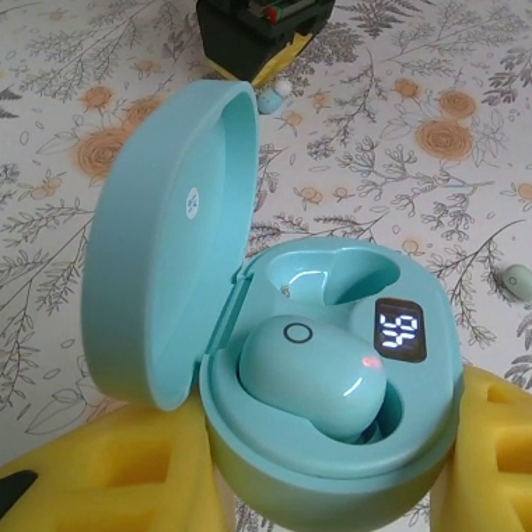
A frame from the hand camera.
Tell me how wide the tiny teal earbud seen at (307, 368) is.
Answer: 1.3 cm
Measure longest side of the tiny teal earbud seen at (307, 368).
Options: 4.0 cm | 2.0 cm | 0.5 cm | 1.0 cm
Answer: 2.0 cm
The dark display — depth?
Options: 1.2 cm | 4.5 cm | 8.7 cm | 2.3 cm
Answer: 8.7 cm
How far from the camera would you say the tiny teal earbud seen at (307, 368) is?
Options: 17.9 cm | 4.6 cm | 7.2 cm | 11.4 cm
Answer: 7.2 cm
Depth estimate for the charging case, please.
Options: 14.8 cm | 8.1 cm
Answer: 8.1 cm
